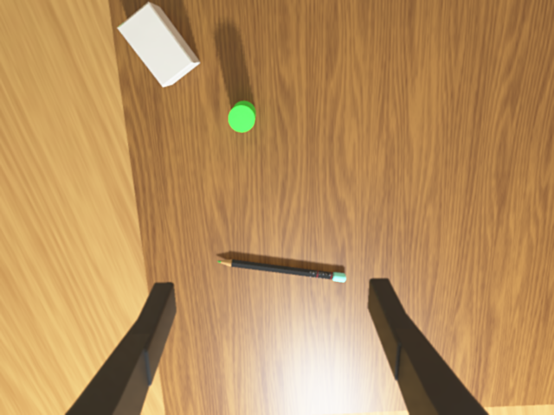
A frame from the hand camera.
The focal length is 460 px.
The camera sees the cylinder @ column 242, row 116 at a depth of thirty-four centimetres.
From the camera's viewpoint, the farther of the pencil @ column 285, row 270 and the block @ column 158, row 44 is the pencil.
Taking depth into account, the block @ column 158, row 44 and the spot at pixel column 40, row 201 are eighteen centimetres apart.
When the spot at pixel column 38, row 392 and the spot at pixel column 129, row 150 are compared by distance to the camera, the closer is the spot at pixel column 129, row 150.
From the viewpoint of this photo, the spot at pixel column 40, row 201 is thirty-nine centimetres away.
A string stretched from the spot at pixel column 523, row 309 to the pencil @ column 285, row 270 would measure twenty-three centimetres.
